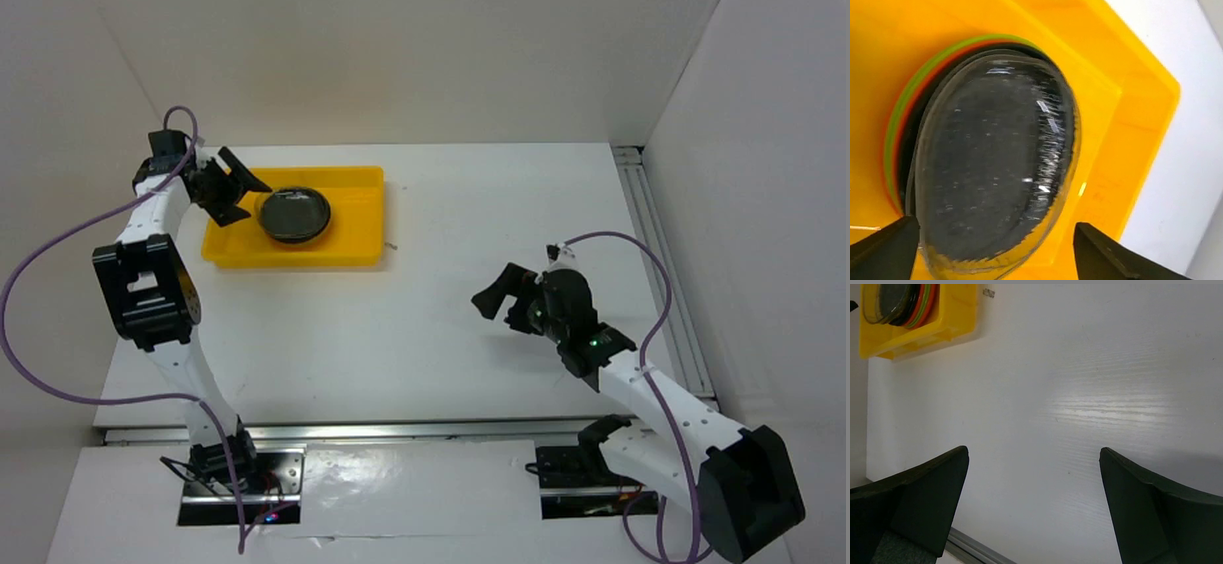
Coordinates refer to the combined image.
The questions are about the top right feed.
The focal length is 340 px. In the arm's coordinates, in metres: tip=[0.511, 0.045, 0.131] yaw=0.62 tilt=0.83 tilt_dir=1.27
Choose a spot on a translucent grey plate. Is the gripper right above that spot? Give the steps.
Translucent grey plate: pixel (990, 169)
Where the gripper would land: (926, 184)
Offset right in the image ≈ 0.051 m
Offset up in the image ≈ -0.004 m
Image right, in the arm's axes = (cos(yaw), sin(yaw)) = (cos(0.62), sin(0.62)) = (0.814, 0.581)
Image up, in the arm's axes = (-sin(yaw), cos(yaw)) = (-0.581, 0.814)
Move = offset right × image right + offset up × image up = 0.051 × (0.814, 0.581) + (-0.004) × (-0.581, 0.814) = (0.044, 0.026) m
Goal = tip + move = (0.511, 0.045) + (0.044, 0.026) = (0.555, 0.071) m
Length of the move = √(0.044² + 0.026²) = 0.051 m
Lined up (within 0.02 m)? 0.051 ≥ 0.02, so no
